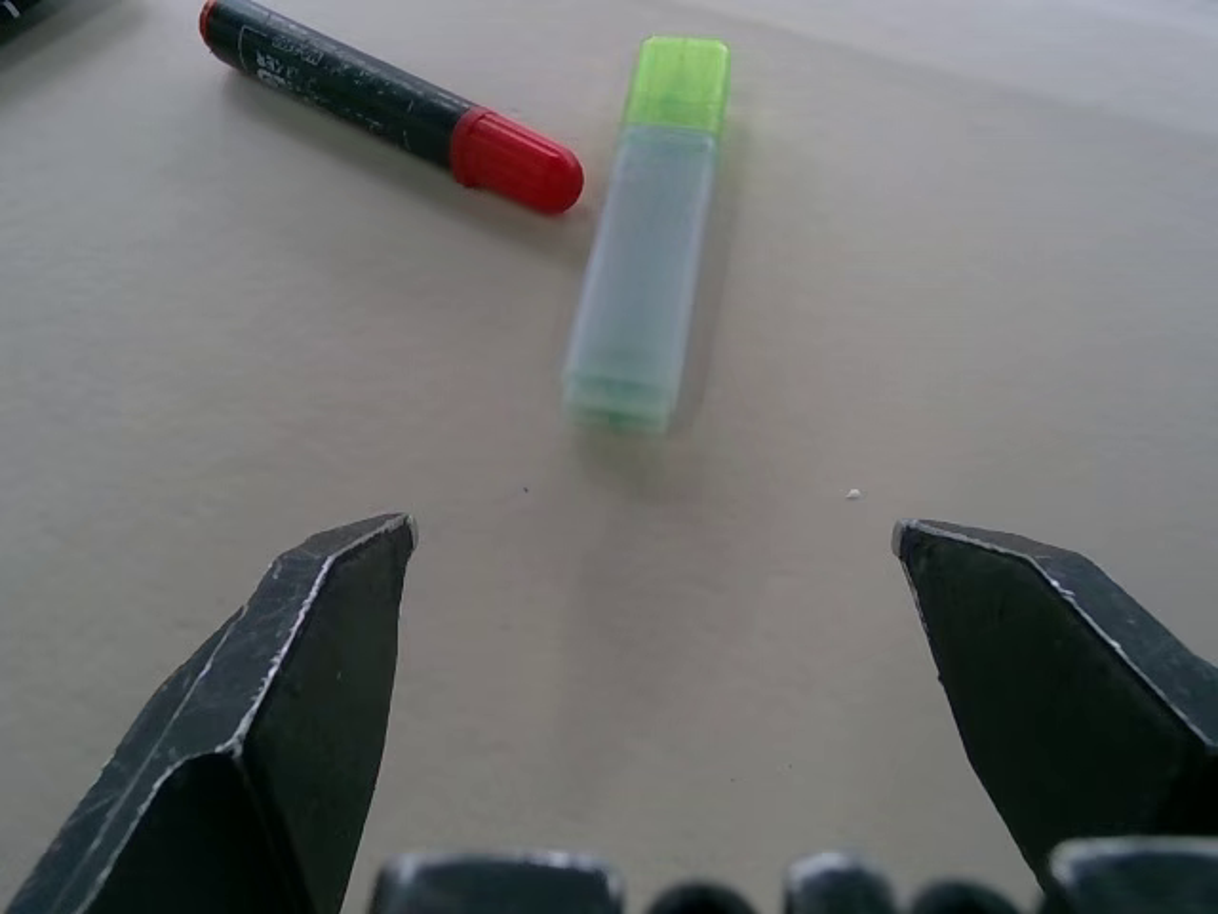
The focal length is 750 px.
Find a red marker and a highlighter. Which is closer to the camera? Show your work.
Red marker: at (491, 153), depth ≈ 20.0 cm
Highlighter: at (623, 366), depth ≈ 17.3 cm
Depths: 17.3 < 20.0
Answer: highlighter
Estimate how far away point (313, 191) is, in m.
0.21
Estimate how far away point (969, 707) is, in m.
0.08
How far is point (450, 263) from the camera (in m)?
0.20
